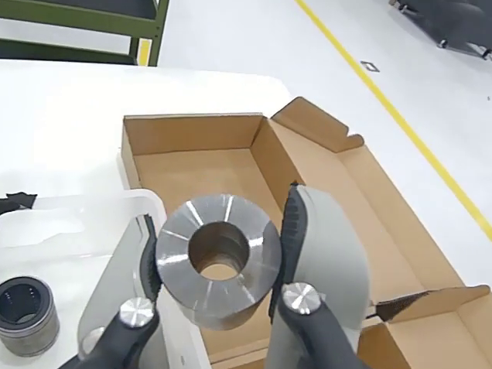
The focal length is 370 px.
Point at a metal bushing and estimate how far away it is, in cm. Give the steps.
Location: (218, 250)
Opposite edges: (182, 205), (256, 306)
Size in pixels = √((256 - 182)² + (306 - 205)²) = 125 px
Actual size ≈ 3.9 cm
Depth = focal length × actual size / size in pixels = 370 × 3.9 / 125 = 11.5 cm
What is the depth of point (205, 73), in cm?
68.4
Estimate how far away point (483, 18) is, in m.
2.782
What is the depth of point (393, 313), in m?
0.390
